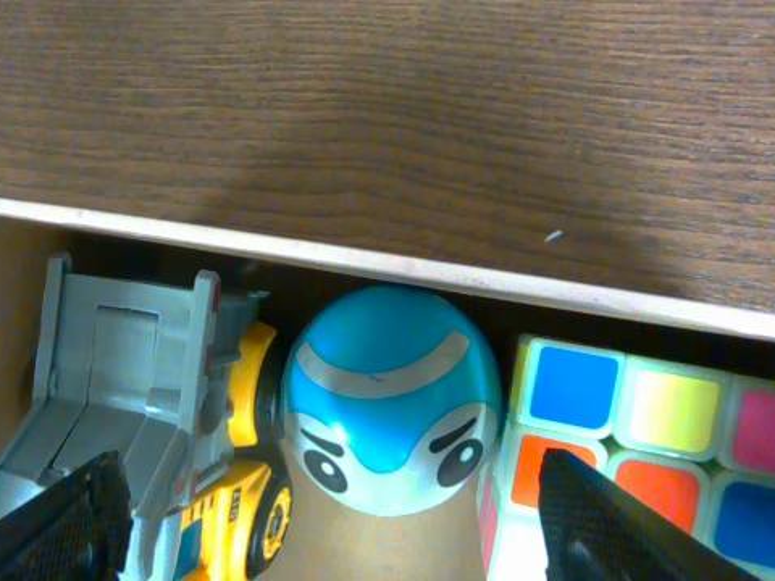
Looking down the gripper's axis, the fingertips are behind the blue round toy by 1 in.
